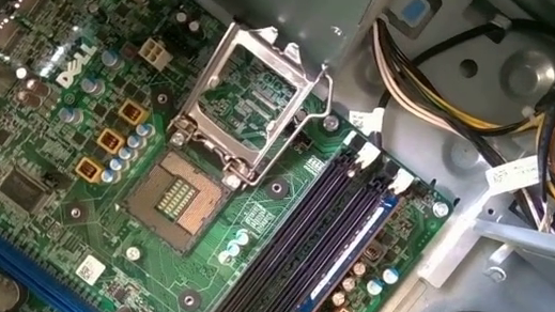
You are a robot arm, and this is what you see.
- The empty processor socket width?
- Around 41 millimeters
- Tell me the distance from the camera to the empty processor socket.
- Around 220 millimeters
